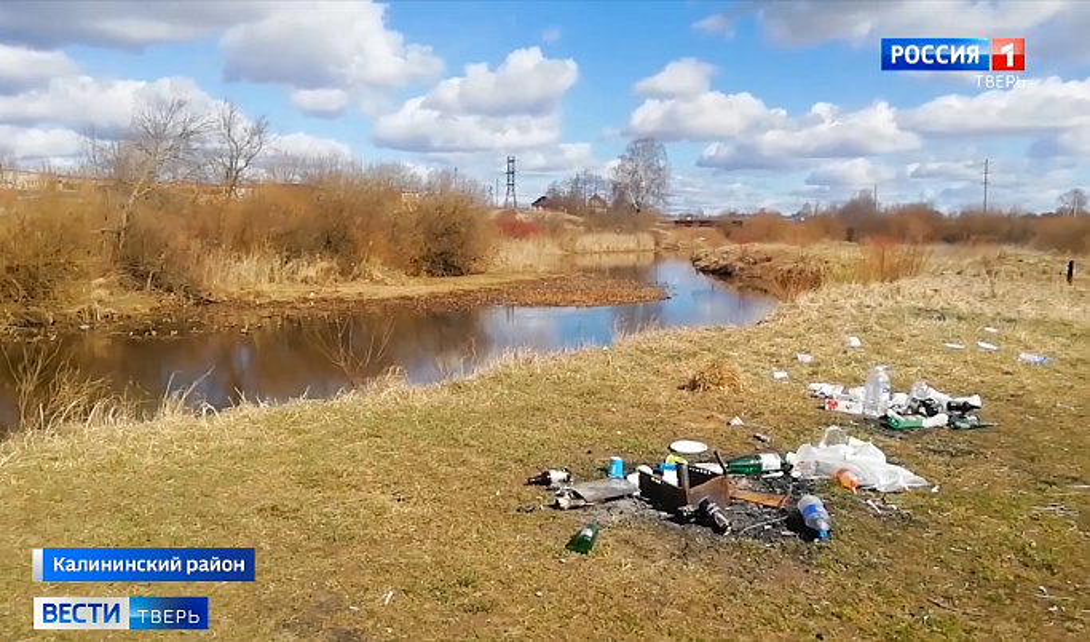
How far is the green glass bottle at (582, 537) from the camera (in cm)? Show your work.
Edges: (595, 523), (575, 553)
Physical size ≈ 15.6 cm
Size in the image = √((595 − 575)² + (553 − 523)²) = 36 px
Focal length ≈ 800 px
Depth = focal length × physical size ÷ size in the image = 800 × 15.6 ÷ 36 = 346.7 cm
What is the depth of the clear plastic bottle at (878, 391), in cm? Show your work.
Edges: (879, 364), (875, 417)
Physical size ≈ 41.2 cm
Size in the image = √((879 − 875)² + (417 − 364)²) = 53 px
Depth = focal length × physical size ÷ size in the image = 800 × 41.2 ÷ 53 = 621.9 cm
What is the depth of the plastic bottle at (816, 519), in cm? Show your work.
Edges: (804, 494), (826, 539)
Physical size ≈ 23.3 cm
Size in the image = √((826 − 804)² + (539 − 494)²) = 50 px
Depth = focal length × physical size ÷ size in the image = 800 × 23.3 ÷ 50 = 372.8 cm
